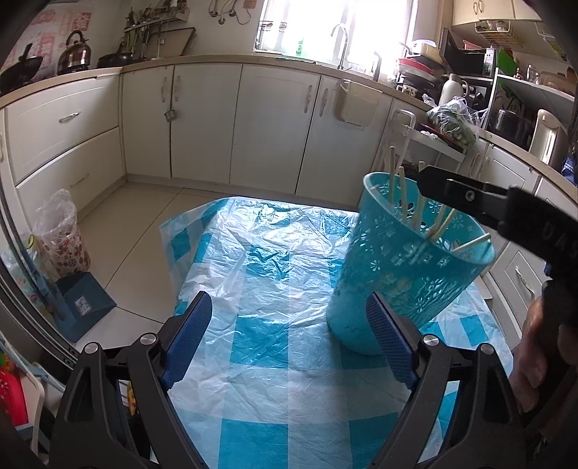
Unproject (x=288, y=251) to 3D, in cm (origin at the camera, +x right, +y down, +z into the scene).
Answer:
(0.1, 2.4, 31.6)

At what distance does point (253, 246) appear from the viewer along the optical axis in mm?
304

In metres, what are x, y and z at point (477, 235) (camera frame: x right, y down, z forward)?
(0.180, 0.001, 0.155)

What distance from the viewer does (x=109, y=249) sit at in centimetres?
74.3

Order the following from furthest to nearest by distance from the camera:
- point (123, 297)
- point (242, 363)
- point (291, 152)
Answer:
point (291, 152), point (123, 297), point (242, 363)

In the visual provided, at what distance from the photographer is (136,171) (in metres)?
1.117

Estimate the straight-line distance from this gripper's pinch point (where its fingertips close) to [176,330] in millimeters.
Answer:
71

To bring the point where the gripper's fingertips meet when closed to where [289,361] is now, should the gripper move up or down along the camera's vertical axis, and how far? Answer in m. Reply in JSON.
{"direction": "down", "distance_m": 0.087}

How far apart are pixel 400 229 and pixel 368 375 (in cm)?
16.3

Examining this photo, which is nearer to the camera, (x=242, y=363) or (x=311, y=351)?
(x=242, y=363)

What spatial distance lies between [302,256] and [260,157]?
90.7cm

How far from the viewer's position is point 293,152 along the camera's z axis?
1075 millimetres

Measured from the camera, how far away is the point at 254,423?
133mm

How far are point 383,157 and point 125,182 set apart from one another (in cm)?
155.8

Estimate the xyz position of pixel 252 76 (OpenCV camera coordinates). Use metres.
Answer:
(-0.163, -0.737, 0.836)

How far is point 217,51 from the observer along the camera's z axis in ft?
3.622

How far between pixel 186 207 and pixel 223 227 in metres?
0.894

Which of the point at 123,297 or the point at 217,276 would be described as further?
the point at 123,297

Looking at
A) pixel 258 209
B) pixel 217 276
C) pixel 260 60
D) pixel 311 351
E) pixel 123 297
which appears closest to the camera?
pixel 311 351

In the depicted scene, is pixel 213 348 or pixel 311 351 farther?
pixel 311 351

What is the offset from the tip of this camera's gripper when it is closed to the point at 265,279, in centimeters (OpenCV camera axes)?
(-2.7, 1.9, 13.7)

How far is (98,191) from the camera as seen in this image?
0.902 meters

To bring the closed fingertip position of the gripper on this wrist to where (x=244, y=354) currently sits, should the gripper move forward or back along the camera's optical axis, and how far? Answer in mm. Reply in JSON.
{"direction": "forward", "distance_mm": 55}

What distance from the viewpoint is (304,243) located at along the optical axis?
336mm

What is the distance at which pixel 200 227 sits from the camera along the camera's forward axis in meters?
0.371

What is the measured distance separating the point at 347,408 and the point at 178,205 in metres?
1.165

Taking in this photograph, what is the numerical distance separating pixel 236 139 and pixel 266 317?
1015mm
